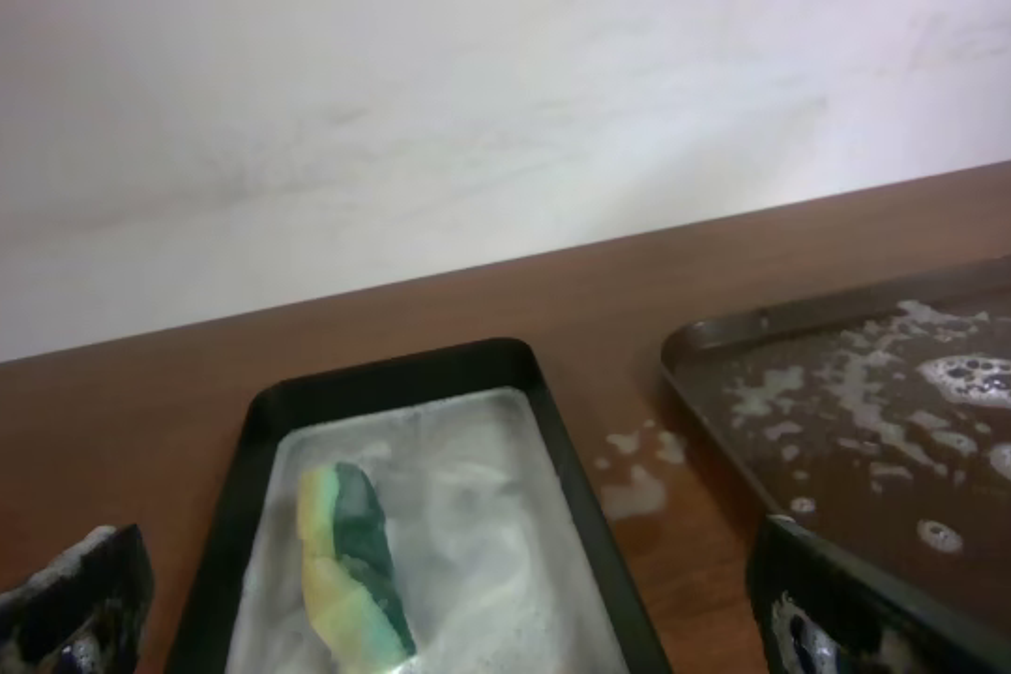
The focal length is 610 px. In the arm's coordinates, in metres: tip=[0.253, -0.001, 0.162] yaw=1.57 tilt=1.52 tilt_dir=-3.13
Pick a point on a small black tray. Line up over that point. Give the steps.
Small black tray: pixel (562, 463)
Spot straight below the gripper: below the picture
Error right in the picture ≈ 0.036 m
Error up in the picture ≈ 0.193 m
Picture right, in the arm's axes = (cos(yaw), sin(yaw)) = (cos(1.57), sin(1.57)) = (0.001, 1.000)
Picture up, in the arm's axes = (-sin(yaw), cos(yaw)) = (-1.000, 0.001)
Move = error right × picture right + error up × picture up = 0.036 × (0.001, 1.000) + 0.193 × (-1.000, 0.001) = (-0.193, 0.036) m
New position = tip + move = (0.253, -0.001) + (-0.193, 0.036) = (0.060, 0.035) m
Length of the move = √((-0.193)² + 0.036²) = 0.196 m
Lined up to begin with (within 0.02 m)? 0.196 ≥ 0.02, so no
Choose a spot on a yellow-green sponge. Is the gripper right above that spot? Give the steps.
Yellow-green sponge: pixel (352, 560)
Spot straight below the gripper: below the picture
Error right in the picture ≈ -0.064 m
Error up in the picture ≈ 0.115 m
Picture right, in the arm's axes = (cos(yaw), sin(yaw)) = (cos(1.57), sin(1.57)) = (0.001, 1.000)
Picture up, in the arm's axes = (-sin(yaw), cos(yaw)) = (-1.000, 0.001)
Move = error right × picture right + error up × picture up = -0.064 × (0.001, 1.000) + 0.115 × (-1.000, 0.001) = (-0.115, -0.064) m
New position = tip + move = (0.253, -0.001) + (-0.115, -0.064) = (0.138, -0.065) m
Length of the move = √((-0.115)² + (-0.064)²) = 0.132 m
Lined up (within 0.02 m)? 0.132 ≥ 0.02, so no
